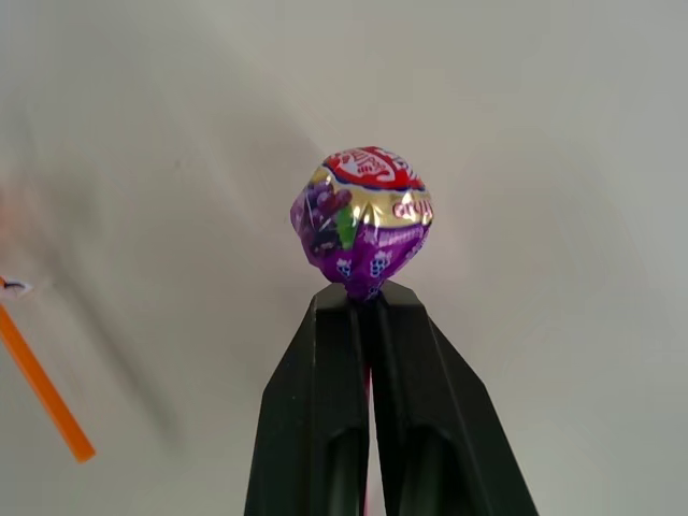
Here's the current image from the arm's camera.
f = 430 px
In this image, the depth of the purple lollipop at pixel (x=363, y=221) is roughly 8 cm.
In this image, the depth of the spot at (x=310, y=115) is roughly 13 cm.
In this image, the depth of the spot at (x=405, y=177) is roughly 8 cm.
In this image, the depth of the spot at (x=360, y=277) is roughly 8 cm.
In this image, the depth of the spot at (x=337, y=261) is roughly 8 cm.
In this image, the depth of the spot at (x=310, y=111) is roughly 13 cm.
